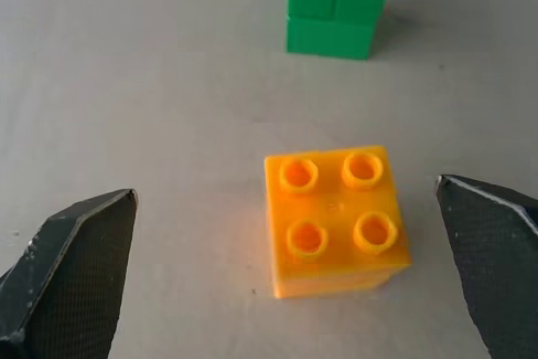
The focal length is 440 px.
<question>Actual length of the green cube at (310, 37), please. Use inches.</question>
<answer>Maybe 1.2 inches.</answer>
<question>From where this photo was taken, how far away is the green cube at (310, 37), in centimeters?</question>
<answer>The green cube at (310, 37) sits about 15.8 centimeters away.</answer>
